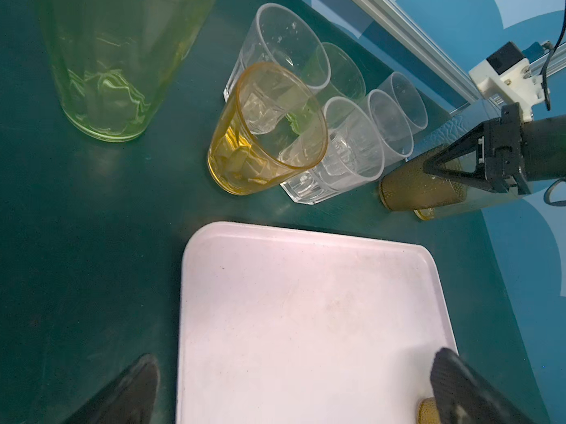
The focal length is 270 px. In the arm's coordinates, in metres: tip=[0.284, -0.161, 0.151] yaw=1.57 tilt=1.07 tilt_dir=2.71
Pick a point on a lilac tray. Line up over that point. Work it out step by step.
Lilac tray: pixel (311, 295)
Where the gripper would land: (179, 345)
Offset right in the image ≈ 0.122 m
Offset up in the image ≈ 0.041 m
Image right, in the arm's axes = (cos(yaw), sin(yaw)) = (cos(1.57), sin(1.57)) = (0.001, 1.000)
Image up, in the arm's axes = (-sin(yaw), cos(yaw)) = (-1.000, 0.001)
Move = offset right * image right + offset up * image up = 0.122 * (0.001, 1.000) + 0.041 * (-1.000, 0.001) = (-0.041, 0.122) m
Target = tip + move = (0.284, -0.161) + (-0.041, 0.122) = (0.243, -0.039) m
Length of the move = sqrt((-0.041)^2 + 0.122^2) = 0.129 m
Already lined up (within 0.02 m)? 0.129 >= 0.02, so no
